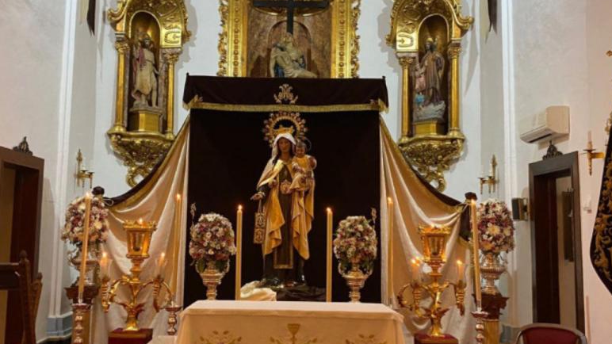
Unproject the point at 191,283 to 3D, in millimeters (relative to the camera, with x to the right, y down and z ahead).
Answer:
(-1394, 1355, 7655)

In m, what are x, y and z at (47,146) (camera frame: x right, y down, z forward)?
(-3.40, -0.34, 8.22)

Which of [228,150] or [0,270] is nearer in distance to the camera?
[0,270]

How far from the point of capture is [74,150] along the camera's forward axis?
8848 mm

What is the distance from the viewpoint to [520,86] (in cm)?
863

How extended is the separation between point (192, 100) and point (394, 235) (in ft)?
9.90

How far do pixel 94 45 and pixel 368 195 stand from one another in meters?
4.89

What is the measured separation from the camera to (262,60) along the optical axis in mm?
10417

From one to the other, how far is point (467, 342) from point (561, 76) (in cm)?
330

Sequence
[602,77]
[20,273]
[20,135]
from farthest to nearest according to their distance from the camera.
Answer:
[20,135], [602,77], [20,273]

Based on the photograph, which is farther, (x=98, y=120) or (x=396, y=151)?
(x=98, y=120)

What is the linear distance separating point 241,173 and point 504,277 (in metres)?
3.91

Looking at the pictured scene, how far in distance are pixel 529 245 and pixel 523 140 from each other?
4.35 ft

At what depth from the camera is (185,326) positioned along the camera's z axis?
442 centimetres

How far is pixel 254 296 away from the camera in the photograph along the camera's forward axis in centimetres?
615

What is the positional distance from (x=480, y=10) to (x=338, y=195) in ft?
13.4

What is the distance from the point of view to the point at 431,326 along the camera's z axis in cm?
708

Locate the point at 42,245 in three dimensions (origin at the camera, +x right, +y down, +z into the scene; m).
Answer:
(-3.40, 0.95, 8.05)

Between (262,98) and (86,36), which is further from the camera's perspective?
(86,36)

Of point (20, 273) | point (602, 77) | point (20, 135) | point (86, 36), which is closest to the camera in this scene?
point (20, 273)

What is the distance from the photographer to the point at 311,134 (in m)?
8.13

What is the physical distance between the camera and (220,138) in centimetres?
799

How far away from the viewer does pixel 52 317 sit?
321 inches
